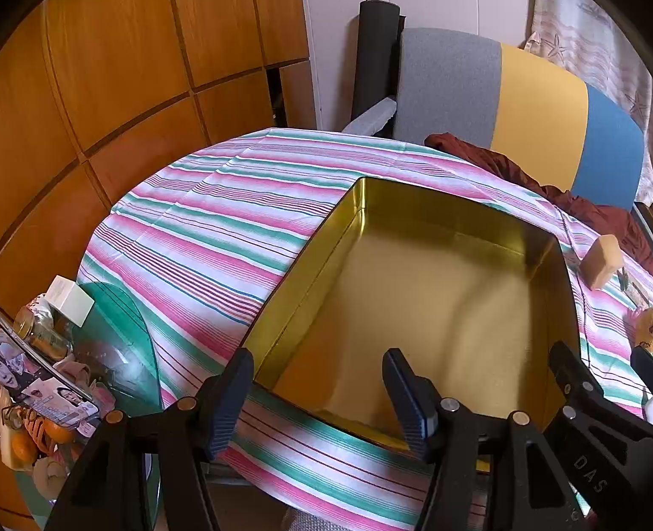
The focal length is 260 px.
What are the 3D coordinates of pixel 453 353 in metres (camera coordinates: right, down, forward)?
(0.120, 0.079, 0.213)

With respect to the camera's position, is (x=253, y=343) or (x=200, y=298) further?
(x=200, y=298)

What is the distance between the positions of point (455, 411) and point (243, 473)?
189mm

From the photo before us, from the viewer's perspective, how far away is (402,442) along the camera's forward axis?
165mm

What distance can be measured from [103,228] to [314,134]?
528 mm

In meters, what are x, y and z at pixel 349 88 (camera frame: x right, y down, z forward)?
(0.123, -0.914, 1.120)

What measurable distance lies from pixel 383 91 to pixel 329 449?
3.779 ft

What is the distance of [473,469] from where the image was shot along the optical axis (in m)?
0.042

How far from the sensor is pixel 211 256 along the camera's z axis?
1.043 feet

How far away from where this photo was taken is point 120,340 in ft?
0.792

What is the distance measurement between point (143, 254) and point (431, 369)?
41.6cm

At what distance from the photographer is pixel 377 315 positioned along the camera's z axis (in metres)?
0.247

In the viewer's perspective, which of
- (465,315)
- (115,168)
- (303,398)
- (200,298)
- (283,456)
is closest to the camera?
(283,456)

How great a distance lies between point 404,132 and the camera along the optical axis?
2.919ft

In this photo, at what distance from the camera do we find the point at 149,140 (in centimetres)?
52.8

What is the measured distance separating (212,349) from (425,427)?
0.221 meters

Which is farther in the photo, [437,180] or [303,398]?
[437,180]

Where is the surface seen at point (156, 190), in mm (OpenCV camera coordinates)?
(-374, -173, 476)

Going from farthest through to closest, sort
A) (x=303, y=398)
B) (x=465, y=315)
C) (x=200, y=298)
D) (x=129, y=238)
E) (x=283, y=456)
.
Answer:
(x=129, y=238), (x=200, y=298), (x=465, y=315), (x=303, y=398), (x=283, y=456)

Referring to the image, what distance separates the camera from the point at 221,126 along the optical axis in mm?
758

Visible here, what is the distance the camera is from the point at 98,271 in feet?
1.070

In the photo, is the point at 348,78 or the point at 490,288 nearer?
the point at 490,288

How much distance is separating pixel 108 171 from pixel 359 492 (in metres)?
0.751
